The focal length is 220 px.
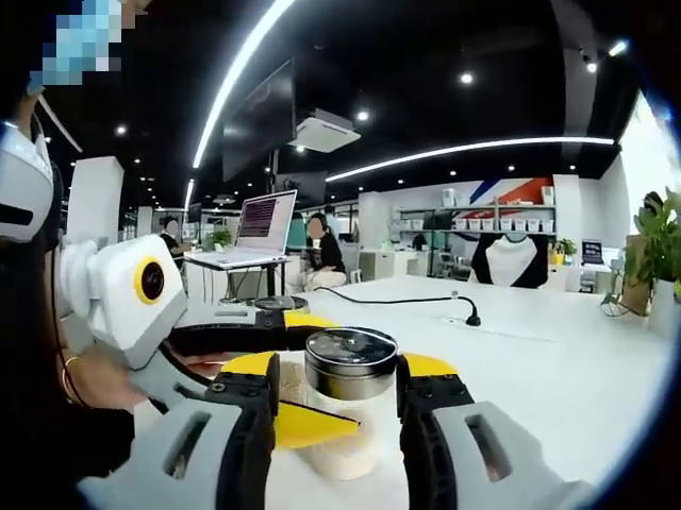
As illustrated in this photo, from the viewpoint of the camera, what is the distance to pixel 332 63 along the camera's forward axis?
6.189 ft

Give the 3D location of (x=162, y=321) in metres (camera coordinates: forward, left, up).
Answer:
(0.105, 0.109, -0.042)

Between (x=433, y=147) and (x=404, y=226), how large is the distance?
2117 mm

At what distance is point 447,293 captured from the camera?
746mm

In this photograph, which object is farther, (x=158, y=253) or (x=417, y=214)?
(x=417, y=214)

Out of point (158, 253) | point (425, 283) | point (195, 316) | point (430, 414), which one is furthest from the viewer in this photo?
point (425, 283)

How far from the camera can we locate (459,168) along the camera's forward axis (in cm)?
459.9

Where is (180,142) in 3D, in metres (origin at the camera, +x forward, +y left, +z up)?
(3.041, 2.910, 2.075)

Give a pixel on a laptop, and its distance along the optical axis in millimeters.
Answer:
(260, 227), 869 millimeters

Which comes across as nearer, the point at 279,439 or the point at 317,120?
the point at 279,439

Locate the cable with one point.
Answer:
(426, 300)

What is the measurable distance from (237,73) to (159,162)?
3.65 meters

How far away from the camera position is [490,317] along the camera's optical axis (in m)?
0.46

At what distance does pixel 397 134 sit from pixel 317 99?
5.396 feet

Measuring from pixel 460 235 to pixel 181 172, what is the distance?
677.0 centimetres

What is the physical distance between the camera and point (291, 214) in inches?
30.54

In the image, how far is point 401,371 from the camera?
9.4 centimetres

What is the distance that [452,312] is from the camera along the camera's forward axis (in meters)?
0.53

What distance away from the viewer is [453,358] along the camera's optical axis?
11.75 inches

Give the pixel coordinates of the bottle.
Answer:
(347, 409)
